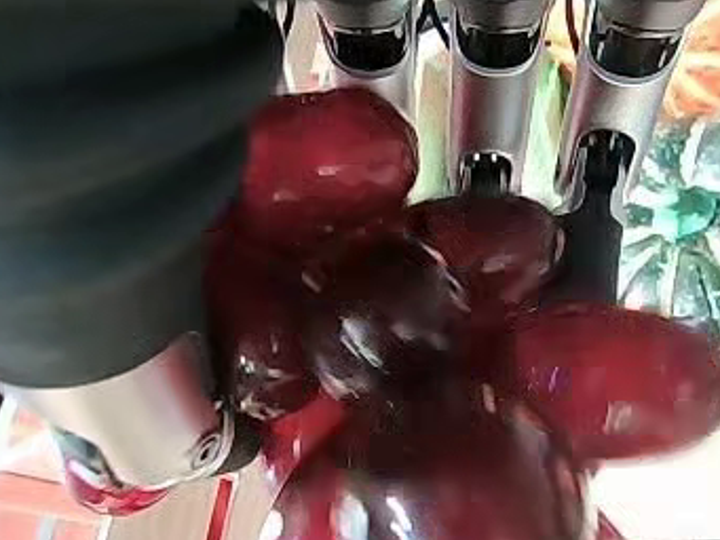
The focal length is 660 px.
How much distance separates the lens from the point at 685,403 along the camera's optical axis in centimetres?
8.6

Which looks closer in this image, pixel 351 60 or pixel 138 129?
pixel 138 129

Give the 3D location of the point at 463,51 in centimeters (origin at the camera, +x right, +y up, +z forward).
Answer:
(2.1, 4.2, 13.8)

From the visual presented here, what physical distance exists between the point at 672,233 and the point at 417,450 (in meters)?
0.419

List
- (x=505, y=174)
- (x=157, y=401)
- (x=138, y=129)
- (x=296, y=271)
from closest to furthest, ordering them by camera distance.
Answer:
(x=138, y=129), (x=157, y=401), (x=296, y=271), (x=505, y=174)

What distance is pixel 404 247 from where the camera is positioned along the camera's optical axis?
10.0 cm

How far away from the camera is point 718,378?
0.296 ft

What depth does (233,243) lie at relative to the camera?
0.105 meters

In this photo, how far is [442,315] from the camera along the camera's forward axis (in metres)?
0.093

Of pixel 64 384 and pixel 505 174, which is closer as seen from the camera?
pixel 64 384

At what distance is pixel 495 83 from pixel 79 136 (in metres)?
0.103

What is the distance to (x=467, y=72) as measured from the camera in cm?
14.0

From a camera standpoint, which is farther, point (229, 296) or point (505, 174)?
point (505, 174)

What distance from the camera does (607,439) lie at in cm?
8.6

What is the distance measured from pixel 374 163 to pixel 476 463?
54mm

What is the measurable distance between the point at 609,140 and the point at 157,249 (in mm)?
105

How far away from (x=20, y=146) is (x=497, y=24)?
9.5cm

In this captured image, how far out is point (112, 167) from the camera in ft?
0.169

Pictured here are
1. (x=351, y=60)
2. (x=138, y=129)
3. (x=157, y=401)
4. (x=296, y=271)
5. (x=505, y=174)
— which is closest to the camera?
(x=138, y=129)

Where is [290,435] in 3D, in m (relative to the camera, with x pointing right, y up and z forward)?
(-0.010, -0.025, 0.100)

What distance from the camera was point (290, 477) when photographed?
0.304ft

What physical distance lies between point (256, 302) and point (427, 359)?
0.026 metres

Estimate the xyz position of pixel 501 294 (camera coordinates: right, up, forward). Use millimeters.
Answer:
(21, -4, 97)
